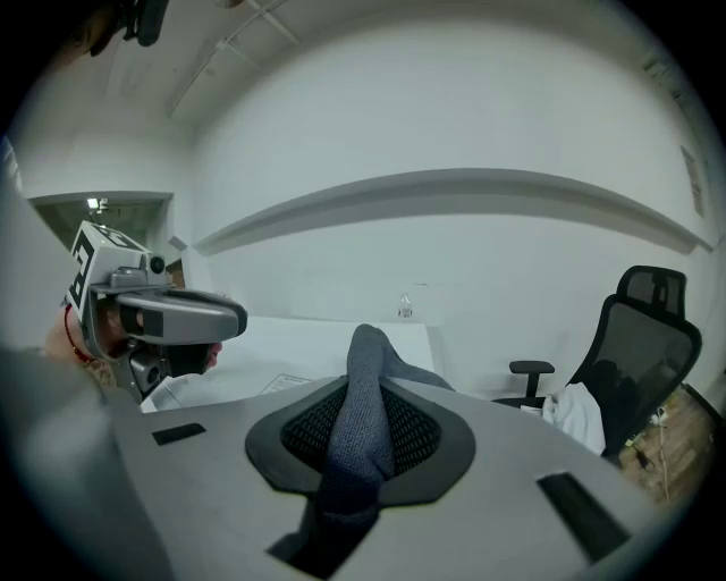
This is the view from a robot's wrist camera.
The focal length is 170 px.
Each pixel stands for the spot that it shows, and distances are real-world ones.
(1) Point x=497, y=388 from point x=523, y=296, distance?
Solution: That's roughly 553mm.
(2) Pick the nearer of the cloth at pixel x=361, y=414 and point x=373, y=269.
Solution: The cloth at pixel x=361, y=414 is nearer the lens.
(3) Give me the range from the camera to point x=231, y=355.
Solution: Around 224mm.
(4) Give me the range from the camera to point x=380, y=338.
Solution: The camera is 131mm from point x=380, y=338.
(5) Camera-to-point x=405, y=434 range?
Solution: About 71mm.
(6) Depth-wise, point x=523, y=296 or point x=497, y=388: which comes first?
Solution: Pretty sure it's point x=523, y=296.
(7) How far away from the viewer does point x=424, y=205 sit?
Solution: Its depth is about 758mm.
